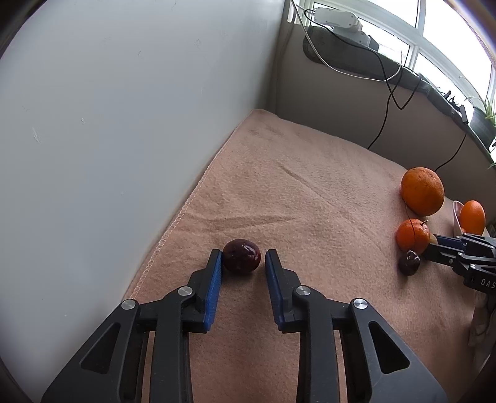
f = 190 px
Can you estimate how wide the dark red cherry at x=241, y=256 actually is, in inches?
0.9 inches
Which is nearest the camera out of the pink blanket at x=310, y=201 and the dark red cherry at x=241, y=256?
the dark red cherry
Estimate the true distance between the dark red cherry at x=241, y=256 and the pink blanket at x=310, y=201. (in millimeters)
91 millimeters
